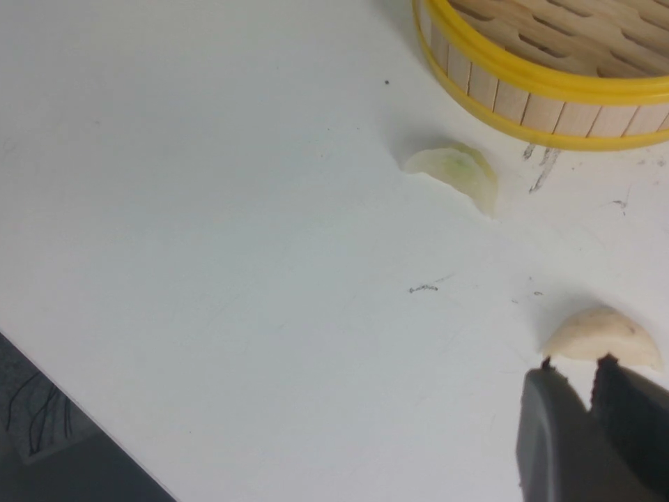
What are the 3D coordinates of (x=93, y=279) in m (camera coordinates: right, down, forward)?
(-0.155, 0.019, 0.406)

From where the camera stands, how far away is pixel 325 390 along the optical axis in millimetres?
362

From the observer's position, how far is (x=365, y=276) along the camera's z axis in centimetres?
37.8

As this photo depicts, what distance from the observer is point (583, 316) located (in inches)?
13.47

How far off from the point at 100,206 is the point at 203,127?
8.6 centimetres

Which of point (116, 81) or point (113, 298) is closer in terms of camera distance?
point (113, 298)

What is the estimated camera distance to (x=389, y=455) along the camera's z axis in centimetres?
34.6

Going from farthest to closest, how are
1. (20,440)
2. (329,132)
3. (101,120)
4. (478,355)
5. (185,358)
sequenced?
(20,440) > (101,120) > (329,132) > (185,358) > (478,355)

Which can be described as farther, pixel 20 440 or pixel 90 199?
pixel 20 440

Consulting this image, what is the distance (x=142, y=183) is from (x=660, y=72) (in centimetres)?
31.9

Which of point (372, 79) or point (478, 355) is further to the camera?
point (372, 79)

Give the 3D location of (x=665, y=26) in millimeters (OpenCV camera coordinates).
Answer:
(186, -126, 362)

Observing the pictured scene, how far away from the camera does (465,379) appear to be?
351 millimetres

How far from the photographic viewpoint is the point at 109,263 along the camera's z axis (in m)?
0.41

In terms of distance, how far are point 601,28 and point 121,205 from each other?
1.026 feet

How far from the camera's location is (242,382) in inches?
14.60

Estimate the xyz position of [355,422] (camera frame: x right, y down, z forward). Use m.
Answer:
(0.012, 0.097, 0.354)

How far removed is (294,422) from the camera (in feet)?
1.18

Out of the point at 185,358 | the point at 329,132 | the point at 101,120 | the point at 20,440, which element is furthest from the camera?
the point at 20,440

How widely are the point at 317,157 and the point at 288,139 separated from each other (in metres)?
0.02

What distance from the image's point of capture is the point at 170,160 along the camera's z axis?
42.3 cm

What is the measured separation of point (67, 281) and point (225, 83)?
0.17 meters

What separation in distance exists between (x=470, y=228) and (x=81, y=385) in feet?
0.84
